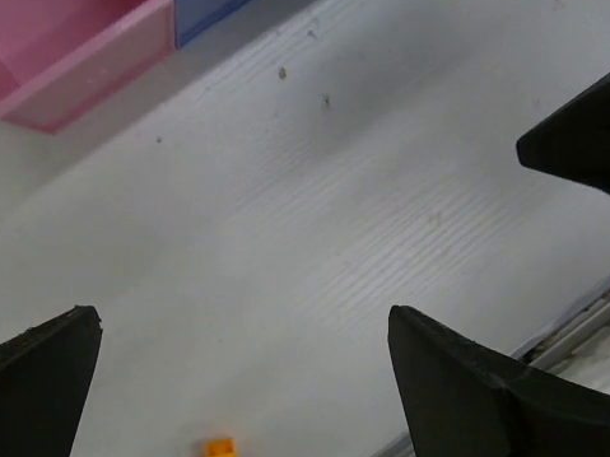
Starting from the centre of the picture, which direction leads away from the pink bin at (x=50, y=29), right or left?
right
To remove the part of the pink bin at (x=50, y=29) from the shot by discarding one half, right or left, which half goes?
left
